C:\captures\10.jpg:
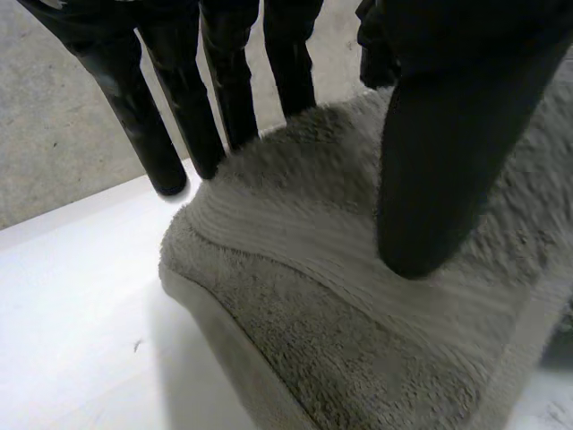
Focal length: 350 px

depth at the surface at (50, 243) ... 46.0 centimeters
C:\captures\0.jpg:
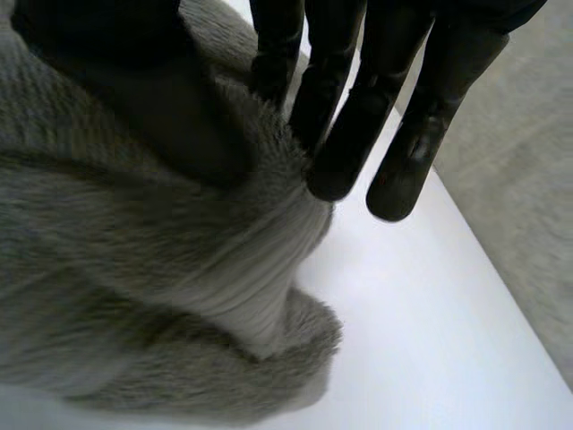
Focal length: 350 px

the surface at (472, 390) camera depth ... 31.3 centimeters
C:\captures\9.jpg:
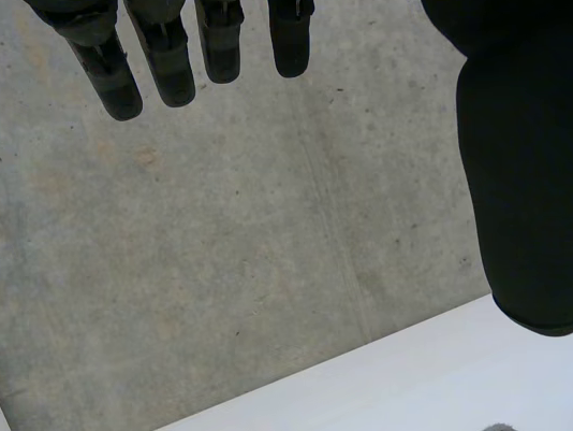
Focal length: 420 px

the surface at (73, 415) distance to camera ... 65.4 centimeters
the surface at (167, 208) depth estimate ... 66.3 centimeters
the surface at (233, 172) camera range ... 67.6 centimeters
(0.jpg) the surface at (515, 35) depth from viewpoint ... 50.2 centimeters
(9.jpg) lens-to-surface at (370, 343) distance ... 72.3 centimeters
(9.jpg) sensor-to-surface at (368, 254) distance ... 71.9 centimeters
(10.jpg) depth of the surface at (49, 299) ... 33.9 centimeters
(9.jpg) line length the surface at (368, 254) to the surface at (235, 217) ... 23.4 centimeters
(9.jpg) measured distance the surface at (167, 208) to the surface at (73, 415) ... 35.2 centimeters
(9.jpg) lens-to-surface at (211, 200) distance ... 67.3 centimeters
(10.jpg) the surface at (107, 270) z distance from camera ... 36.1 centimeters
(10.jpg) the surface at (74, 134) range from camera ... 59.5 centimeters
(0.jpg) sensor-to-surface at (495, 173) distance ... 51.1 centimeters
